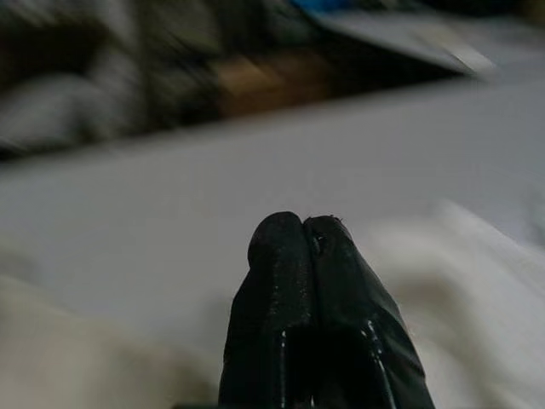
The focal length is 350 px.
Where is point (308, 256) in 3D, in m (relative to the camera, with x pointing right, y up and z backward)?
(0.008, -0.011, -0.073)

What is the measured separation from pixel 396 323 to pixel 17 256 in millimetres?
306

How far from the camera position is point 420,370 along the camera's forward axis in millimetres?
62

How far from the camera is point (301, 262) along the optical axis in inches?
2.75

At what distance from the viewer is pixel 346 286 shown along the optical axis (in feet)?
0.206

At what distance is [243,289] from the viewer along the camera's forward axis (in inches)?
2.71

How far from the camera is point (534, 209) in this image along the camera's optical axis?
0.969ft

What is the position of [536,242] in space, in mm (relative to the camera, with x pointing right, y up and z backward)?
(206, -29, -265)

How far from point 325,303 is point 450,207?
284 millimetres

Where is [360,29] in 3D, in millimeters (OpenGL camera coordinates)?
(232, 460, -890)

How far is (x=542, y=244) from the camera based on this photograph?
26.2cm

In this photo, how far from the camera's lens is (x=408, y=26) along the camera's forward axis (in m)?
0.872

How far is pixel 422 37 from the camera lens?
80.7 centimetres

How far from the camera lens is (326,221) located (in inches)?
3.40
